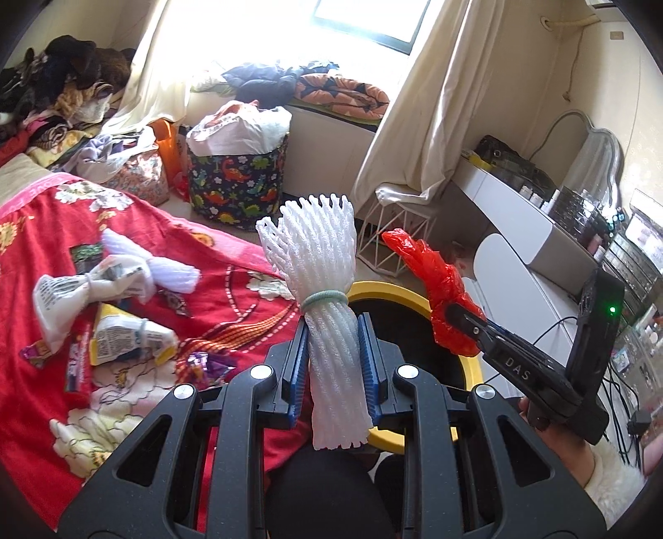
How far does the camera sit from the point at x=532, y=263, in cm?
52.7 cm.
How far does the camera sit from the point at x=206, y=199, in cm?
116.4 cm.
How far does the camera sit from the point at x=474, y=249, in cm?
131.9 cm.
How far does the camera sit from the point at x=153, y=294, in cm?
25.4 cm.
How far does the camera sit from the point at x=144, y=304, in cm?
24.4 cm.
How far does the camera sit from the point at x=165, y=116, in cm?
114.6 cm.
